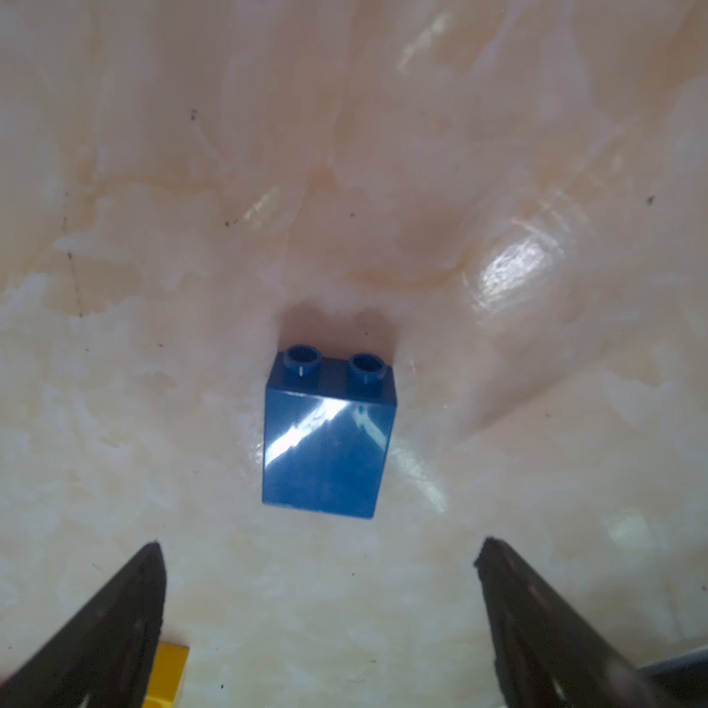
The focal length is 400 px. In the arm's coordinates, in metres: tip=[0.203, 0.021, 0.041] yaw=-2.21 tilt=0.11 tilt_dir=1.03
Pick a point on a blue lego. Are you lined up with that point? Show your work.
Blue lego: at (330, 399)
Spot straight below the gripper: (323, 504)
Gap right in the image ≈ 0.001 m
Gap up in the image ≈ 0.033 m
Image right, in the arm's axes = (cos(yaw), sin(yaw)) = (cos(-2.21), sin(-2.21)) = (-0.597, -0.803)
Image up, in the arm's axes = (-sin(yaw), cos(yaw)) = (0.803, -0.597)
Move = gap right * image right + gap up * image up = 0.001 * (-0.597, -0.803) + 0.033 * (0.803, -0.597) = (0.026, -0.021) m
New position = tip + move = (0.203, 0.021) + (0.026, -0.021) = (0.229, 0.000) m
Distance to move = sqrt(0.026^2 + (-0.021)^2) = 0.033 m
Lined up (within 0.02 m)? 0.033 >= 0.02, so no
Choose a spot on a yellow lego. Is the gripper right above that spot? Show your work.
Yellow lego: at (169, 662)
Spot straight below the gripper: (323, 504)
Gap right in the image ≈ -0.068 m
Gap up in the image ≈ -0.108 m
Image right, in the arm's axes = (cos(yaw), sin(yaw)) = (cos(-2.21), sin(-2.21)) = (-0.597, -0.803)
Image up, in the arm's axes = (-sin(yaw), cos(yaw)) = (0.803, -0.597)
Move = gap right * image right + gap up * image up = -0.068 * (-0.597, -0.803) + (-0.108) * (0.803, -0.597) = (-0.046, 0.119) m
New position = tip + move = (0.203, 0.021) + (-0.046, 0.119) = (0.157, 0.140) m
Distance to move = sqrt((-0.046)^2 + 0.119^2) = 0.128 m
Lined up (within 0.02 m)? 0.128 >= 0.02, so no
